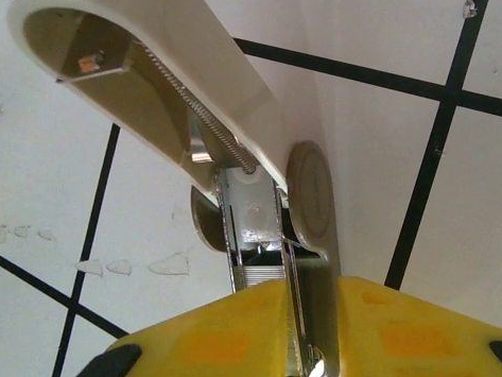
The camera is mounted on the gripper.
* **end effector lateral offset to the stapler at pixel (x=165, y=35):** 22 millimetres left.
